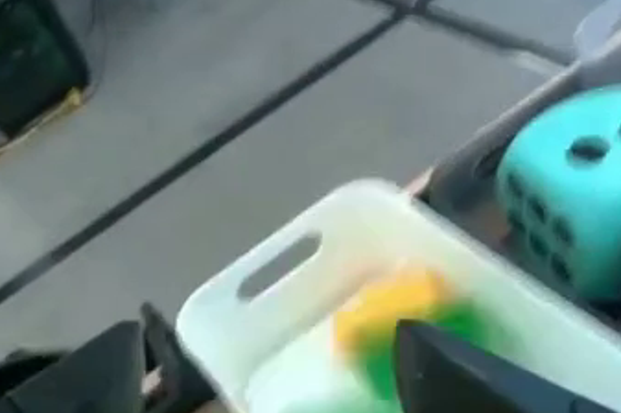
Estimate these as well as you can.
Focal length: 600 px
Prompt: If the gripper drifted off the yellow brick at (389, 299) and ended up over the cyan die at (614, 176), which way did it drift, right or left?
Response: right

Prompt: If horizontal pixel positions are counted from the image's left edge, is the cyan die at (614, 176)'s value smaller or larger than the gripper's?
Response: larger

